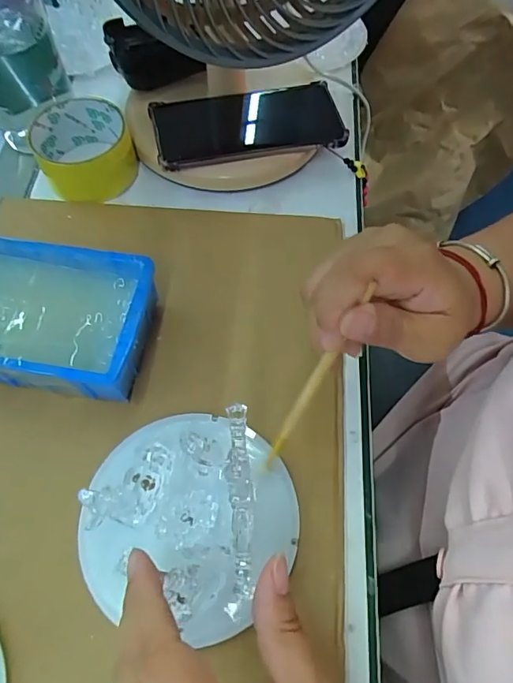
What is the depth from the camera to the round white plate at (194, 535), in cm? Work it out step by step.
Opposite edges: (194, 414), (194, 648)
Real size across the line of sight ~ 13.9 cm
Size in pixels = 648 - 414 = 234 px
Focal length ~ 480 px
Distance from the camera = focal length * real size / size in pixels = 480 * 13.9 / 234 = 28.5 cm
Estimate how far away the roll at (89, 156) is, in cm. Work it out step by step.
Opposite edges: (31, 149), (134, 149)
Real size across the line of sight ~ 9.1 cm
Size in pixels = 134 - 31 = 103 px
Distance from the camera = focal length * real size / size in pixels = 480 * 9.1 / 103 = 42.4 cm
